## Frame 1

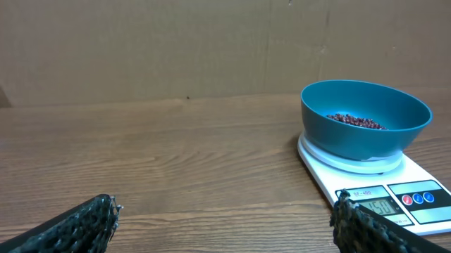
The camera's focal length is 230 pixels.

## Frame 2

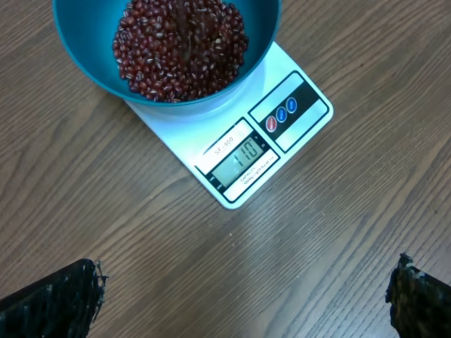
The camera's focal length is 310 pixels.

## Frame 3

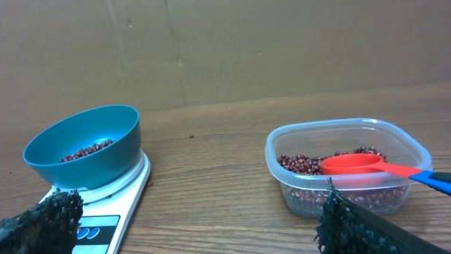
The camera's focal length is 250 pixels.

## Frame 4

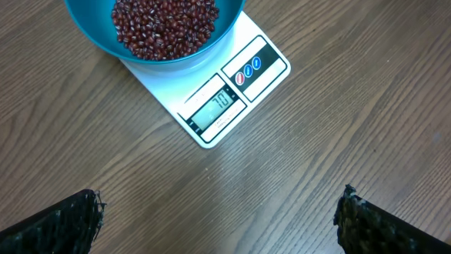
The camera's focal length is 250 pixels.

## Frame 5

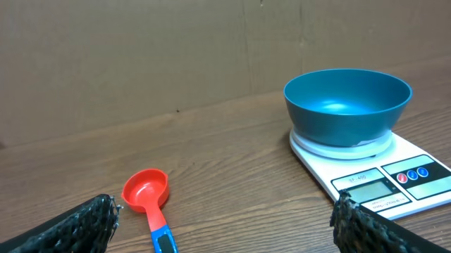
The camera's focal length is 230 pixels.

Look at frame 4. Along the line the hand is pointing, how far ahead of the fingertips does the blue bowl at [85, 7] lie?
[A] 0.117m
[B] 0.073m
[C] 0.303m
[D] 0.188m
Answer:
[D] 0.188m
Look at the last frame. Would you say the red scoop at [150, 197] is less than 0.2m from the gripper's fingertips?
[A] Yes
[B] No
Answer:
[B] No
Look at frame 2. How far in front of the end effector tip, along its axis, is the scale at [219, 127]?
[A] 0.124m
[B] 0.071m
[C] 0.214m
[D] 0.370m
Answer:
[C] 0.214m
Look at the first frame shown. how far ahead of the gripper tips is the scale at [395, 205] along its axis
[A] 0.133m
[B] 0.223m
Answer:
[A] 0.133m
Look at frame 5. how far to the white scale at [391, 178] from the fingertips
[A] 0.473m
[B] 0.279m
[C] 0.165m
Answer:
[B] 0.279m
